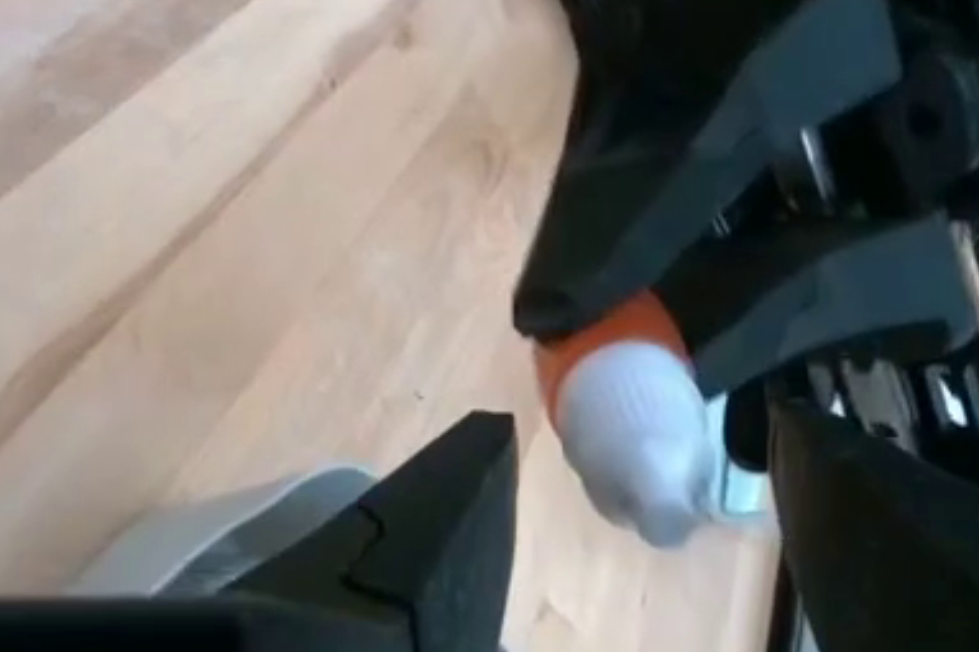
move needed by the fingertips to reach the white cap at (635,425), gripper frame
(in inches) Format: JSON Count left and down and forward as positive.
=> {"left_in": 0.1, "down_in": -0.2, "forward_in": -0.4}
